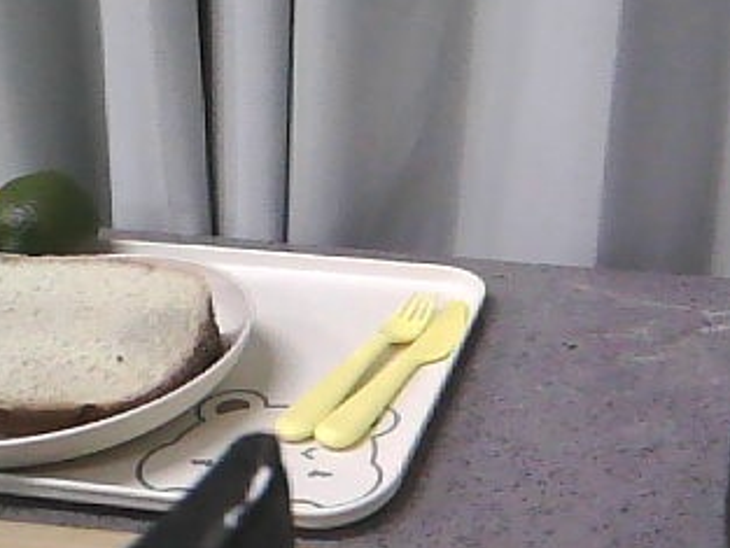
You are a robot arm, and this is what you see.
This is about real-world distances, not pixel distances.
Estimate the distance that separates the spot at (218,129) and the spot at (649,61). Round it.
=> 30 cm
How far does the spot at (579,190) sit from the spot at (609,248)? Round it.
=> 5 cm
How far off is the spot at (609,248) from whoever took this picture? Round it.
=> 78 cm
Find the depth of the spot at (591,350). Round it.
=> 66 cm
